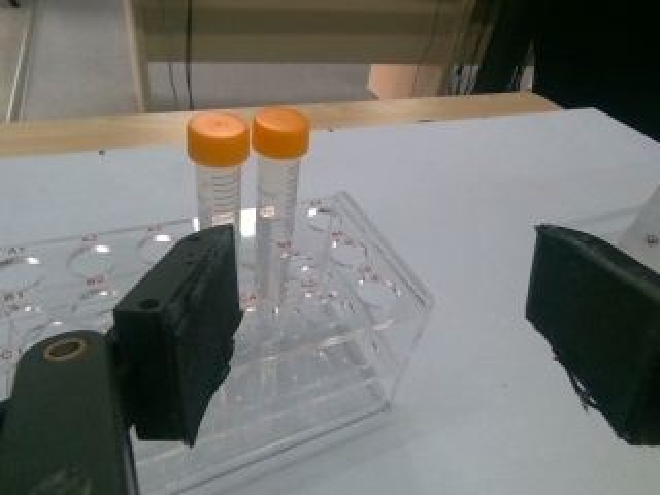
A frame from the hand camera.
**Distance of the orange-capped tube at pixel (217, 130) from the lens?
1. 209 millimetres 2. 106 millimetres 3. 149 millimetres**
3

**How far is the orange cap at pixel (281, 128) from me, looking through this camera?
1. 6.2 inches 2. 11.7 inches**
1

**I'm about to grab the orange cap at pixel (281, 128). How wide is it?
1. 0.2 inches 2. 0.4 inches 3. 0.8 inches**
3

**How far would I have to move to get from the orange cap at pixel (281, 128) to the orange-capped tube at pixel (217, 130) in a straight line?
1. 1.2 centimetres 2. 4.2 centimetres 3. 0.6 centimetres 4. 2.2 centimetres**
4

